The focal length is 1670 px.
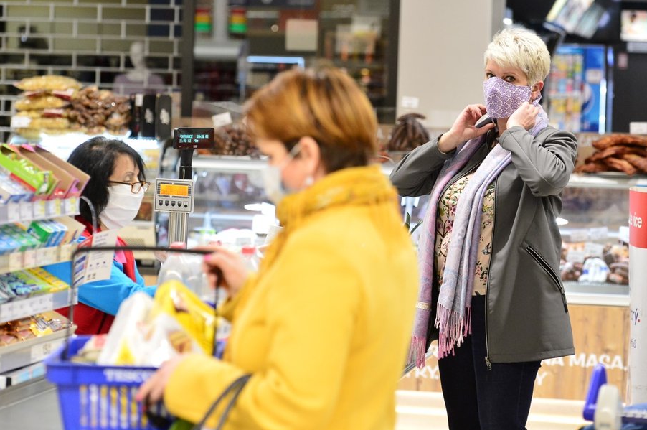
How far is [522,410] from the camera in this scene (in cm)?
530

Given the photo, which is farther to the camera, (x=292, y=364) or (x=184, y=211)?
(x=184, y=211)

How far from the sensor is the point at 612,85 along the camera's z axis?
20649 mm

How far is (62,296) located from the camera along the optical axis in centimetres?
509

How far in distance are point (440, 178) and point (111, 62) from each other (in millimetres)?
8752

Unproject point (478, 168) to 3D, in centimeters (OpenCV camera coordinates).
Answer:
(53, -16, 568)

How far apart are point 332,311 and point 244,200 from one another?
24.0ft

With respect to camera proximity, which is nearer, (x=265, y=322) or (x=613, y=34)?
(x=265, y=322)

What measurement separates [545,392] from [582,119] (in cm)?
1258

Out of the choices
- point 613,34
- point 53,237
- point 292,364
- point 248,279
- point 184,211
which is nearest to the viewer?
point 292,364

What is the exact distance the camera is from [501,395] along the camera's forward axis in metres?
5.26

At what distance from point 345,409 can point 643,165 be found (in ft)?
22.3

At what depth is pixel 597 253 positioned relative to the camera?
965 cm

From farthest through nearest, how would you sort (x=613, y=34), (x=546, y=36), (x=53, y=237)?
(x=613, y=34) > (x=546, y=36) > (x=53, y=237)

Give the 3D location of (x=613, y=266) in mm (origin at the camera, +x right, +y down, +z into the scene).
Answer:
(1650, 294, 9500)

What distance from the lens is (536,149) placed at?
5215 mm

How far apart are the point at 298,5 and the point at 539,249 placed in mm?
9005

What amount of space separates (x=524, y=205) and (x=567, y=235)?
4.59 m

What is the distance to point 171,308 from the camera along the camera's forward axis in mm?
3262

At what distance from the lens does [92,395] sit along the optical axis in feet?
9.97

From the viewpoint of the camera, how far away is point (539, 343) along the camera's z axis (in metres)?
5.25

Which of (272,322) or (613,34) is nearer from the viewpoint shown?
(272,322)

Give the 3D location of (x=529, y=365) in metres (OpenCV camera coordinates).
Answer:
(0.66, 0.48, 5.32)
